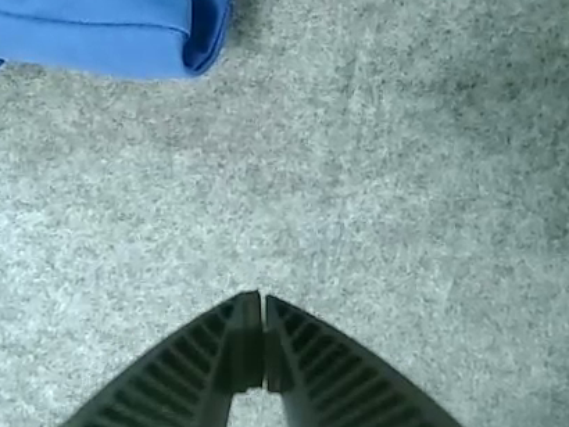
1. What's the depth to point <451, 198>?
Approximately 235 millimeters
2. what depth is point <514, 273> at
Approximately 236 millimeters
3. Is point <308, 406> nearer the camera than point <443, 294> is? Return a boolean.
True
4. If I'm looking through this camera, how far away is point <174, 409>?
Approximately 95 millimeters
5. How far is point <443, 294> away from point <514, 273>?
Approximately 27 millimeters
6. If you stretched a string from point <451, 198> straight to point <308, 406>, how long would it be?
Approximately 156 millimeters
